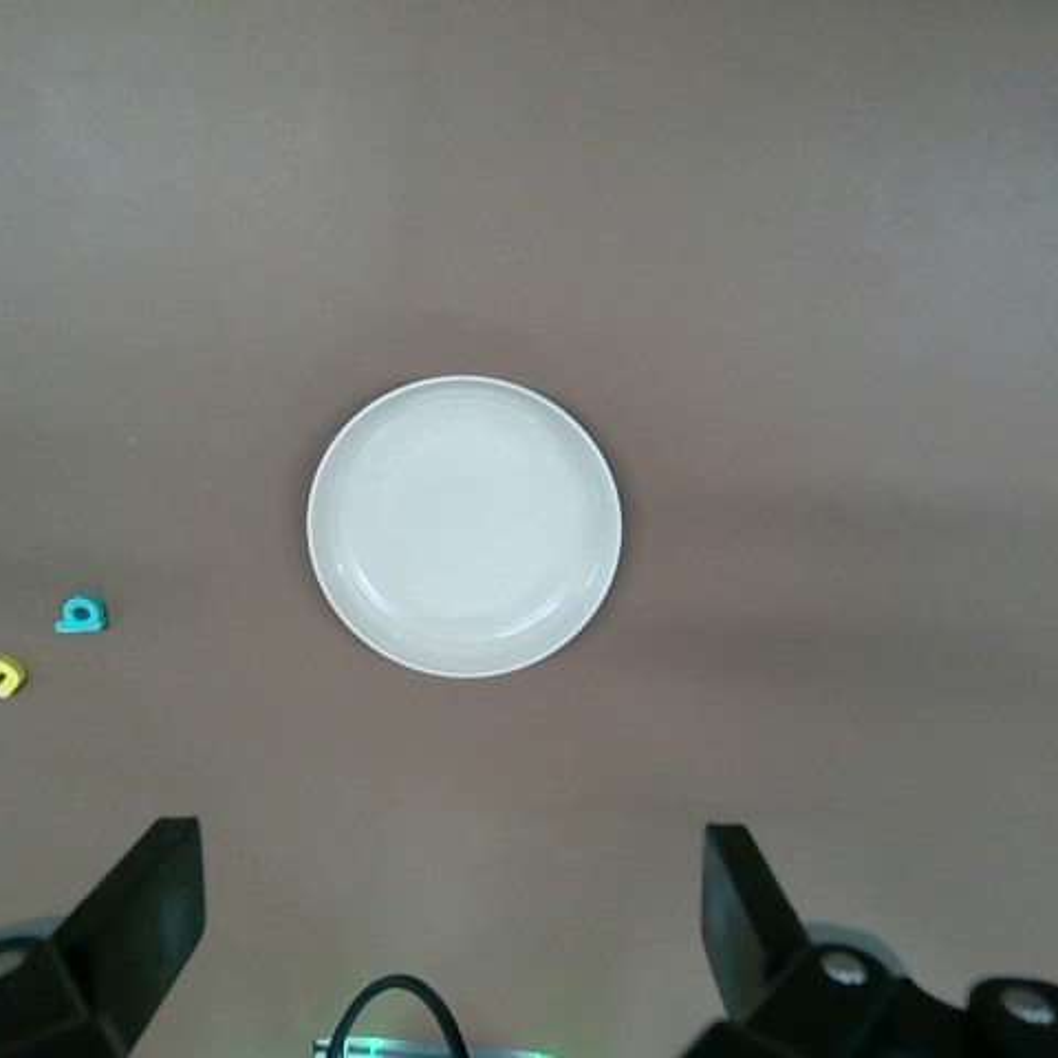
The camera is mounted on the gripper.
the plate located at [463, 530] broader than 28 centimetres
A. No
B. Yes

A. No

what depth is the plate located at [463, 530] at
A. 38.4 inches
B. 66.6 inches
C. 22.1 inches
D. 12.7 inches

C. 22.1 inches

